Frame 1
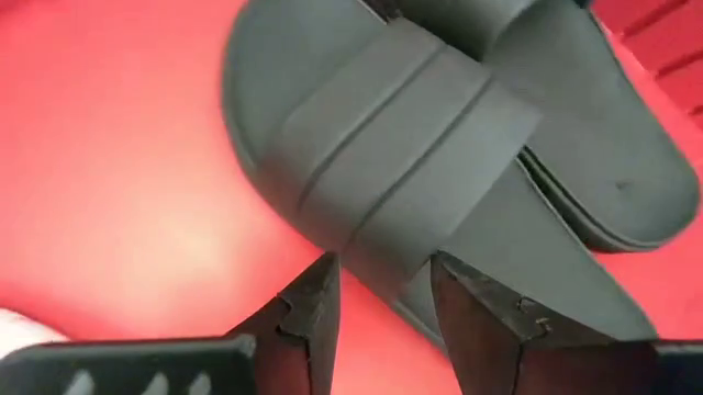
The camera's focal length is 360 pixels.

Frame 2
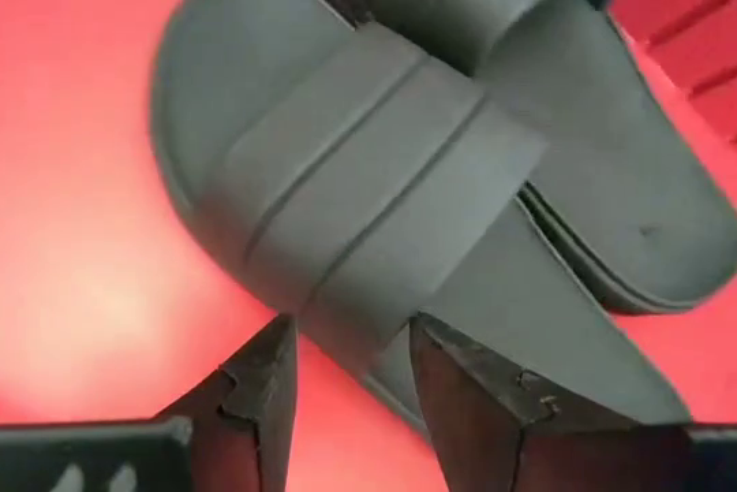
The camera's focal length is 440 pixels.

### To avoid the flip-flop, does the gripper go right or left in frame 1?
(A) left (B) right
A

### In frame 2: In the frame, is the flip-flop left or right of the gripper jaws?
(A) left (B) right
B

